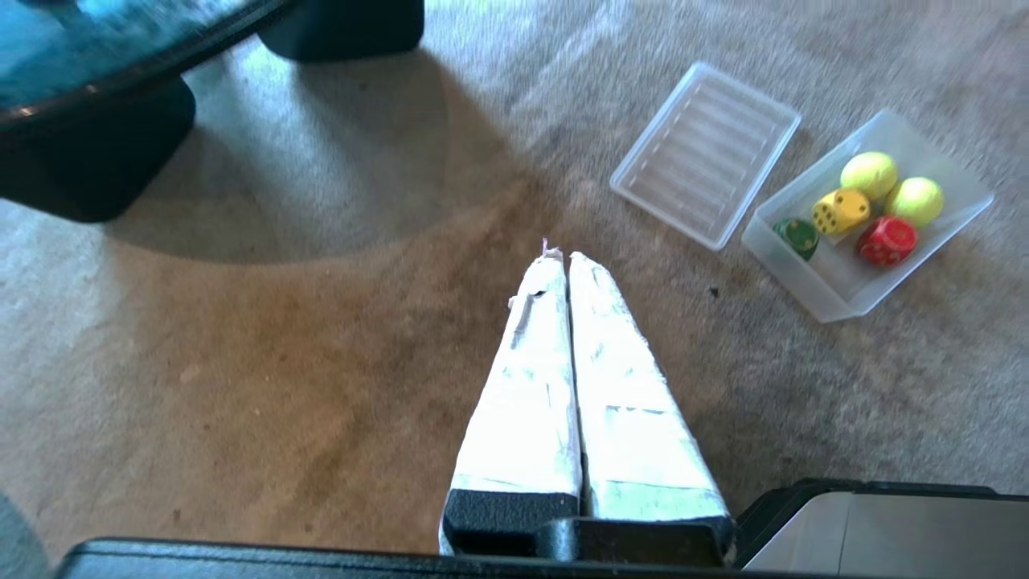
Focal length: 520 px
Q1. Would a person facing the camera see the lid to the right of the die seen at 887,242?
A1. yes

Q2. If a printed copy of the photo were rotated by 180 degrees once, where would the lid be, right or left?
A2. left

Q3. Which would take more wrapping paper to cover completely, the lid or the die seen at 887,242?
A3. the lid

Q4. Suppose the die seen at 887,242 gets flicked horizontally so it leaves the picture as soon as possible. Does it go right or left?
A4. right

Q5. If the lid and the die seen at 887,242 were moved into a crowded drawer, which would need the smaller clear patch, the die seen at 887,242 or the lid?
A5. the die

